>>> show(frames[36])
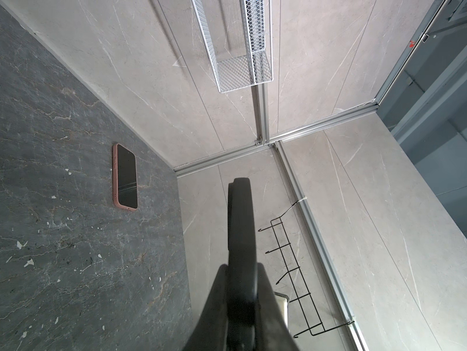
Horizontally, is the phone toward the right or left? left
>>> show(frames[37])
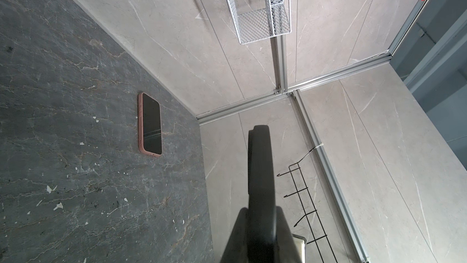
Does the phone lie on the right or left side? left
